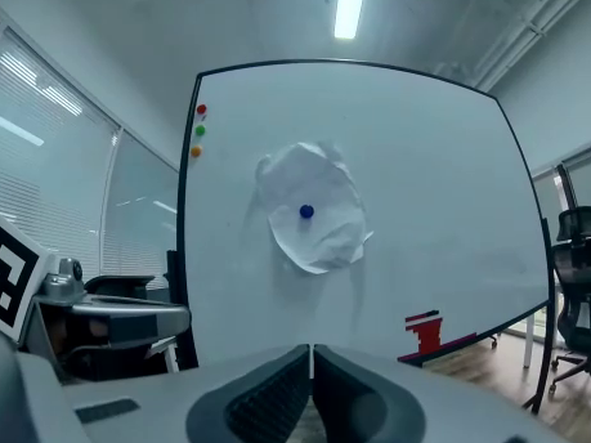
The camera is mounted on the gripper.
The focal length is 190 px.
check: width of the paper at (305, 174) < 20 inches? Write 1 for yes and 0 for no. 1
